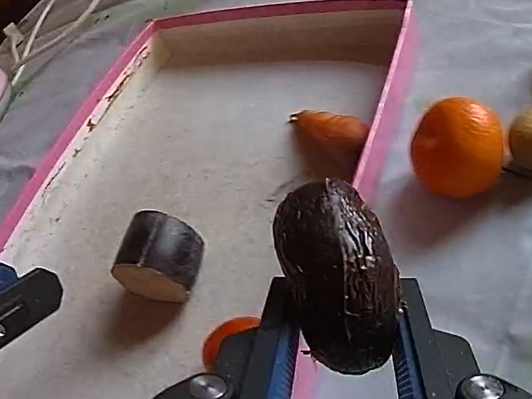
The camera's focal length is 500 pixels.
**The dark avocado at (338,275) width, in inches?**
1

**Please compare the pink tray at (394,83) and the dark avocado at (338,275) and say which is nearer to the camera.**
dark avocado

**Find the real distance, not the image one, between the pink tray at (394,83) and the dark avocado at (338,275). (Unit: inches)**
6

